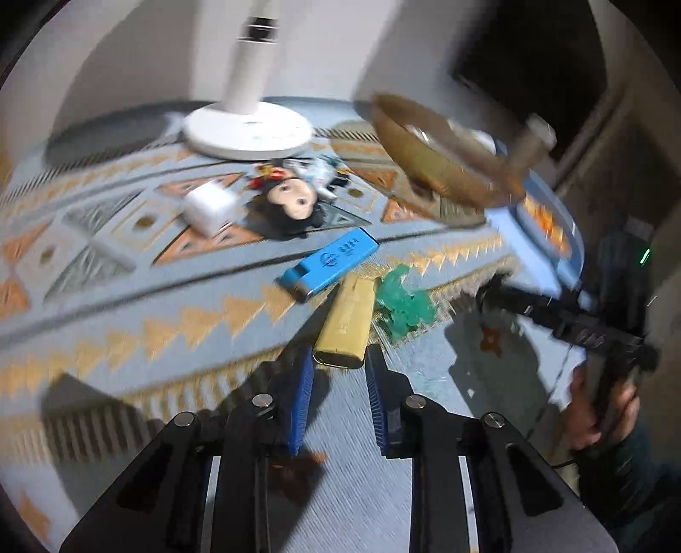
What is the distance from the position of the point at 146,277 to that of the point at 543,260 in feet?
1.856

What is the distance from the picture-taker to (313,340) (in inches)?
6.11

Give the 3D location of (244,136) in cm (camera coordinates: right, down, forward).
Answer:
(-9.6, -15.3, 22.9)

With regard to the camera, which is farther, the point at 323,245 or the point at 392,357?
the point at 323,245

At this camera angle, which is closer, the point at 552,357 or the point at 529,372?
the point at 529,372

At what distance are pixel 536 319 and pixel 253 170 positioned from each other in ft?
0.904

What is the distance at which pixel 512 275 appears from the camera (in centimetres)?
28.8

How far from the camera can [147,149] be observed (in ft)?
0.653

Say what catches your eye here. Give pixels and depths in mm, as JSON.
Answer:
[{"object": "flat tan bar", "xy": [344, 320], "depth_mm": 130}]

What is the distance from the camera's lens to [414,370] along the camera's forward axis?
166 mm

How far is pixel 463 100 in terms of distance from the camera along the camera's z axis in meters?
0.454

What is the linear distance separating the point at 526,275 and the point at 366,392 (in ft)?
1.019

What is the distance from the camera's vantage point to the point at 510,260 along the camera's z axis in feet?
1.012

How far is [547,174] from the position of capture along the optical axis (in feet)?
3.504

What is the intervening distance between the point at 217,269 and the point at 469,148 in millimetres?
476

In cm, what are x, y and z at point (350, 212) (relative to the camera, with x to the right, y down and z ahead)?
(1.2, -6.7, 23.7)

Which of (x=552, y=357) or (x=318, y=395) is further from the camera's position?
(x=552, y=357)

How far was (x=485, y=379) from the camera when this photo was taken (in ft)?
0.594
